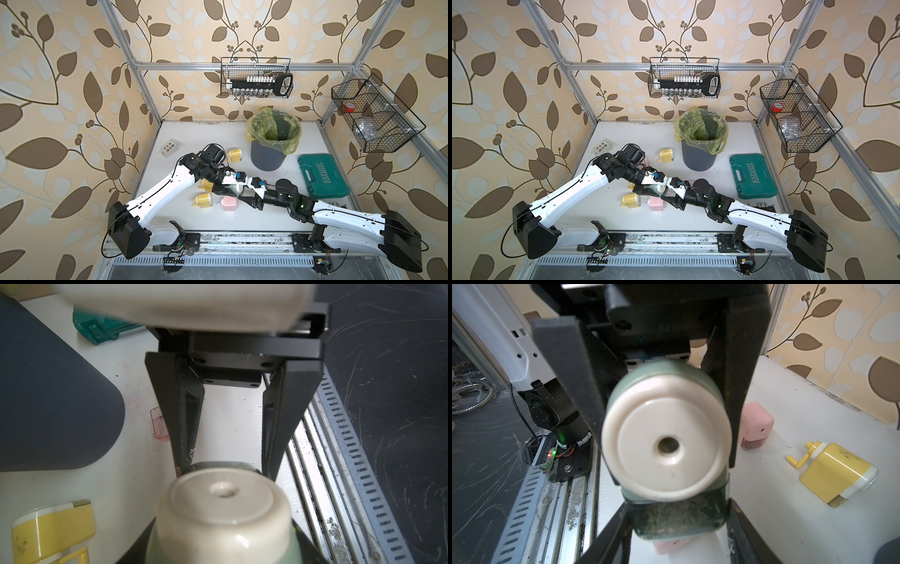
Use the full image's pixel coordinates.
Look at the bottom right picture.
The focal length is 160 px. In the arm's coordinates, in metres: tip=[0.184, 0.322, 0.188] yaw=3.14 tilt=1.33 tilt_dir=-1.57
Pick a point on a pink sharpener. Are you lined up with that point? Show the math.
Pink sharpener: at (754, 424)
Spot straight below the gripper: (681, 510)
Error right in the picture: about 0.143 m
Error up in the picture: about 0.191 m
Picture right, in the arm's axes = (cos(yaw), sin(yaw)) = (cos(3.14), sin(3.14)) = (-1.000, 0.002)
Picture up, in the arm's axes = (-sin(yaw), cos(yaw)) = (-0.002, -1.000)
Move = error right * picture right + error up * picture up = 0.143 * (-1.000, 0.002) + 0.191 * (-0.002, -1.000) = (-0.143, -0.191) m
Goal = tip + move = (0.184, 0.322) + (-0.143, -0.191) = (0.041, 0.131) m
Length of the move = sqrt((-0.143)^2 + (-0.191)^2) = 0.239 m
Lined up (within 0.02 m)? 0.239 >= 0.02, so no
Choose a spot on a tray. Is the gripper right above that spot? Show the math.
Tray: at (706, 528)
Spot straight below the gripper: (681, 510)
Error right in the picture: about 0.015 m
Error up in the picture: about -0.006 m
Picture right, in the arm's axes = (cos(yaw), sin(yaw)) = (cos(3.14), sin(3.14)) = (-1.000, 0.002)
Picture up, in the arm's axes = (-sin(yaw), cos(yaw)) = (-0.002, -1.000)
Move = error right * picture right + error up * picture up = 0.015 * (-1.000, 0.002) + (-0.006) * (-0.002, -1.000) = (-0.015, 0.006) m
Goal = tip + move = (0.184, 0.322) + (-0.015, 0.006) = (0.169, 0.328) m
Length of the move = sqrt((-0.015)^2 + 0.006^2) = 0.016 m
Lined up (within 0.02 m)? 0.016 < 0.02, so yes
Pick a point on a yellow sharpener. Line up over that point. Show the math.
Yellow sharpener: at (837, 473)
Spot straight below the gripper: (681, 510)
Error right in the picture: about 0.241 m
Error up in the picture: about 0.097 m
Picture right, in the arm's axes = (cos(yaw), sin(yaw)) = (cos(3.14), sin(3.14)) = (-1.000, 0.002)
Picture up, in the arm's axes = (-sin(yaw), cos(yaw)) = (-0.002, -1.000)
Move = error right * picture right + error up * picture up = 0.241 * (-1.000, 0.002) + 0.097 * (-0.002, -1.000) = (-0.241, -0.097) m
Goal = tip + move = (0.184, 0.322) + (-0.241, -0.097) = (-0.057, 0.225) m
Length of the move = sqrt((-0.241)^2 + (-0.097)^2) = 0.260 m
Already lined up (within 0.02 m)? 0.260 >= 0.02, so no
